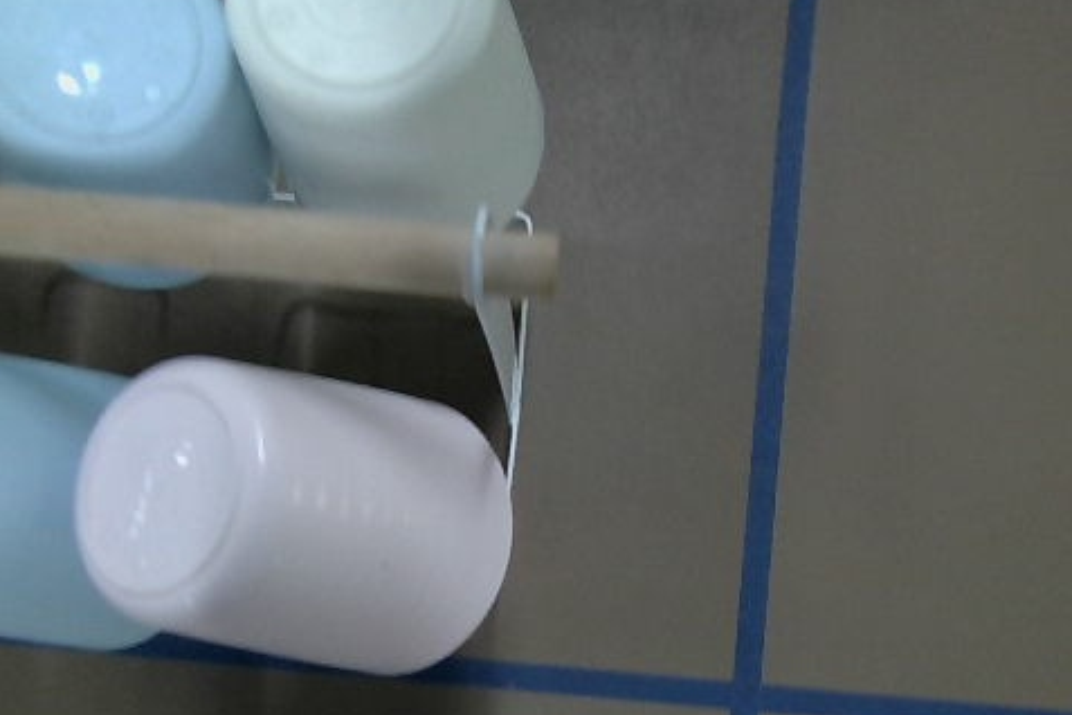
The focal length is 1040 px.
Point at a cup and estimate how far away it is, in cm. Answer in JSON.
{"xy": [295, 516], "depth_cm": 21.1}
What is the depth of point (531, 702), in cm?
36.2
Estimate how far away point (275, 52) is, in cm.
21.7
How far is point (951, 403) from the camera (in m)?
0.371
